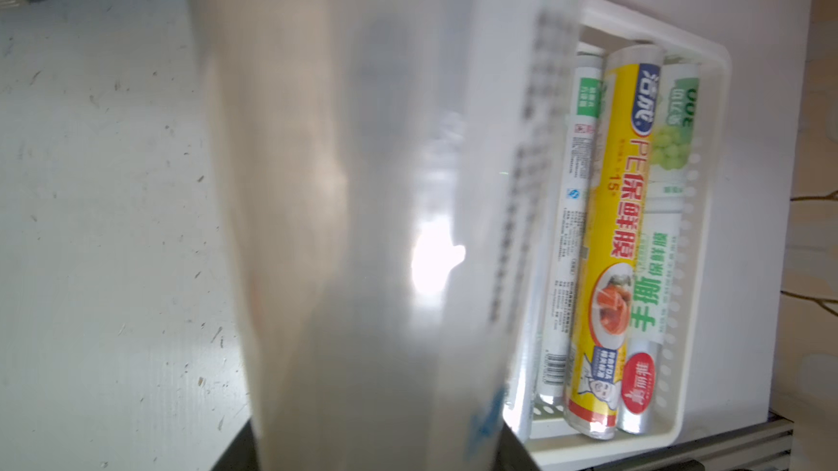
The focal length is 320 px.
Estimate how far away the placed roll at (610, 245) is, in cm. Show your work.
True size ≈ 31.0 cm
Opposite edges: (586, 434), (636, 45)
Size in the image = √((636 - 586)² + (434 - 45)²) = 392 px
Depth = focal length × true size / size in the image = 320 × 31.0 / 392 = 25.3 cm
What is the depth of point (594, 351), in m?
0.274
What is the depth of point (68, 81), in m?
0.222
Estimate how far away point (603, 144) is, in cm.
27.8
